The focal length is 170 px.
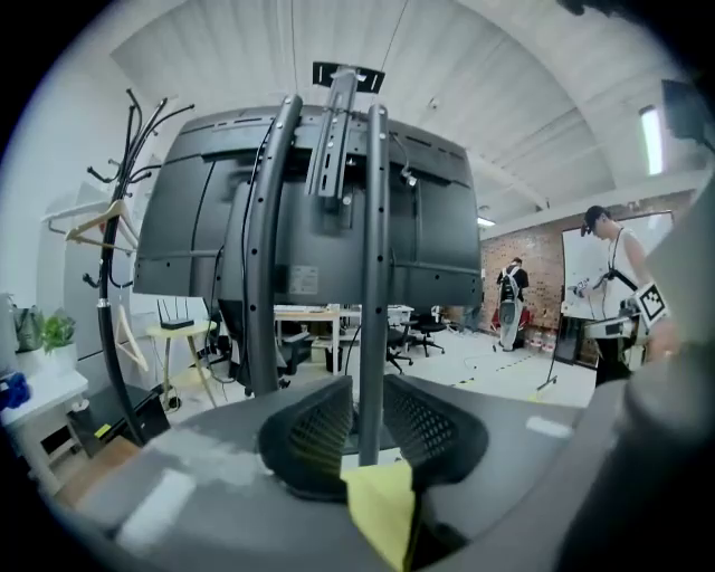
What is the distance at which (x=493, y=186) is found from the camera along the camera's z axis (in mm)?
2093

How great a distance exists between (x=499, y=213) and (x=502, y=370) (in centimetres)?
314.4

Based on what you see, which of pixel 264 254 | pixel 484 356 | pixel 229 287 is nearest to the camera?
pixel 264 254

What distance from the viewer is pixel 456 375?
5.749 feet

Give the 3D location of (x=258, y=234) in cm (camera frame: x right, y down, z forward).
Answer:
(-16.6, -9.0, 24.6)

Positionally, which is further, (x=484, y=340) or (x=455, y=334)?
(x=455, y=334)

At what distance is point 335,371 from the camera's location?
179.3 cm

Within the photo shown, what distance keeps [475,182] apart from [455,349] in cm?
279.4

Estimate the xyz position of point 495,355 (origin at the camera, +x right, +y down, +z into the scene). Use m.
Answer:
(2.153, 1.073, 2.168)

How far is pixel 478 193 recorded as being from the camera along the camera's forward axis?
2412 mm

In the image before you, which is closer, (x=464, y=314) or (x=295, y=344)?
(x=295, y=344)

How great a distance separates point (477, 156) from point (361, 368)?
2.795 metres

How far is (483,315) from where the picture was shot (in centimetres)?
344.7

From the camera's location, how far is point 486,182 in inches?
81.23

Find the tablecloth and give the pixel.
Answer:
(383, 508)

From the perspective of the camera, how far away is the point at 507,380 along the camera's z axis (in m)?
1.468

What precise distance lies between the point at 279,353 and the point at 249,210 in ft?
3.479

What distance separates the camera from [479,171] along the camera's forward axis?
1.735 meters
